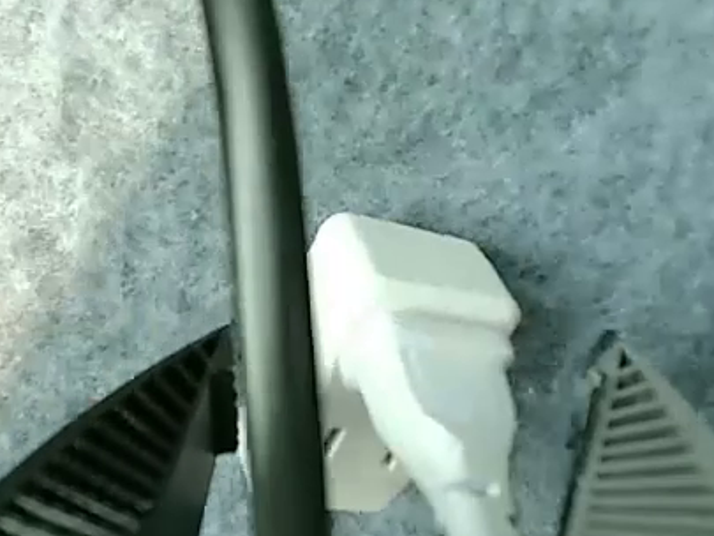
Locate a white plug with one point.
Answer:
(416, 364)

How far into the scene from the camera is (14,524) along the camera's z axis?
84mm

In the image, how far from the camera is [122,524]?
0.286 ft

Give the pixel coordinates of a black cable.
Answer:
(249, 207)

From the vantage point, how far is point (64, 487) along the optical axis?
0.090 meters

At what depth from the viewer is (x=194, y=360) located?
118 millimetres

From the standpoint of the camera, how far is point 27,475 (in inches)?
3.55
